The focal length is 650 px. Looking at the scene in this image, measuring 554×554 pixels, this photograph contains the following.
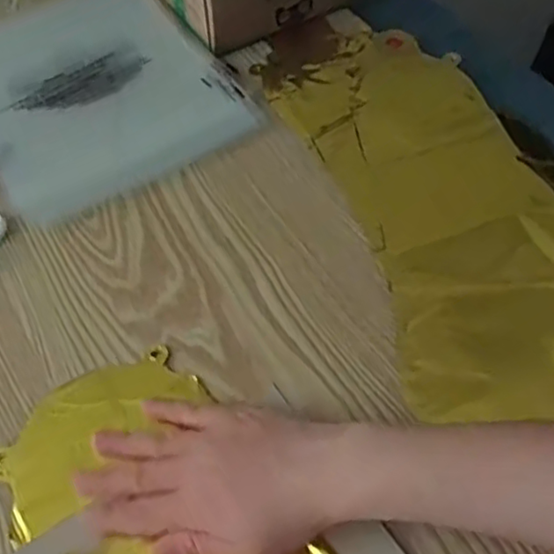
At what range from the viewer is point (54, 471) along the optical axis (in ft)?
1.242

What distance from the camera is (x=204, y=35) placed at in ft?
1.934

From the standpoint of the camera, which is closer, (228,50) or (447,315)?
(447,315)

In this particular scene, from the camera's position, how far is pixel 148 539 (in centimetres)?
35.5

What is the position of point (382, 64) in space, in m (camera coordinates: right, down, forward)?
(0.097, -0.196, 0.600)

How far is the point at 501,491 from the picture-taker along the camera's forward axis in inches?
13.22

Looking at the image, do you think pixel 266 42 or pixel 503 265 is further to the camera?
pixel 266 42

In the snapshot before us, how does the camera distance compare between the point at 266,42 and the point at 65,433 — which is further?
the point at 266,42

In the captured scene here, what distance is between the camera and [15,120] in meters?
0.539

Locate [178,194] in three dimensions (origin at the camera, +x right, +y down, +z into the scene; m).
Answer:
(-0.077, -0.065, 0.510)

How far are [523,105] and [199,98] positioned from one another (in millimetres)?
367

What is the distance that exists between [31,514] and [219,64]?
39.6cm

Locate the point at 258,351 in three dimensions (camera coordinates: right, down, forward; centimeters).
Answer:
(-1.2, 4.9, 43.4)

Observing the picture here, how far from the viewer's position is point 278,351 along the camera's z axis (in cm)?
43.5

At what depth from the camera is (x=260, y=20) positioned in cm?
60.2

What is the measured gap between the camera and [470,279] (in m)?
0.463

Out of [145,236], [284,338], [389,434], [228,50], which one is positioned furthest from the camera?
[228,50]

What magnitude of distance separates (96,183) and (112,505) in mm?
254

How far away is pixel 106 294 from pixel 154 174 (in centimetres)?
11.9

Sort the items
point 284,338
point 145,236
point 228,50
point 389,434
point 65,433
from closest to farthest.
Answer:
point 389,434 < point 65,433 < point 284,338 < point 145,236 < point 228,50

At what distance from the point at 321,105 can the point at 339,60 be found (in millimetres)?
67

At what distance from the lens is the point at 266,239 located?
48.5 cm

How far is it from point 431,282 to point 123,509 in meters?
0.251
